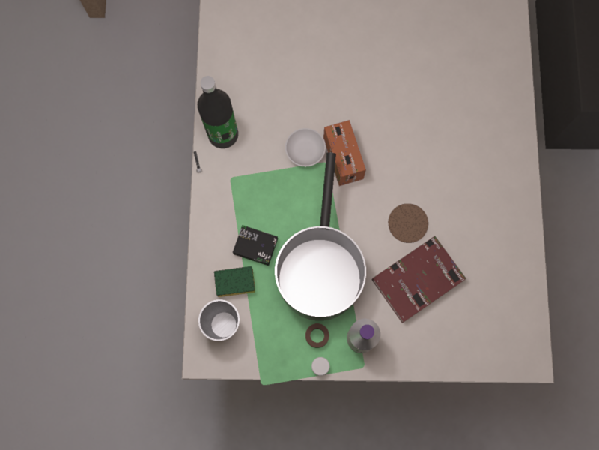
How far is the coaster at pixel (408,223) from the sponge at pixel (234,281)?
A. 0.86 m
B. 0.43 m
B
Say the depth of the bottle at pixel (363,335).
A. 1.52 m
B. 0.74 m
A
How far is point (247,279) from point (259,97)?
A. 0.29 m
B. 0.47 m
B
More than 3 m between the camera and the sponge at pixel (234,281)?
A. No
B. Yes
A
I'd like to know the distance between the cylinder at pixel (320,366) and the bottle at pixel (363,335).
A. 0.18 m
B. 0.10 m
A
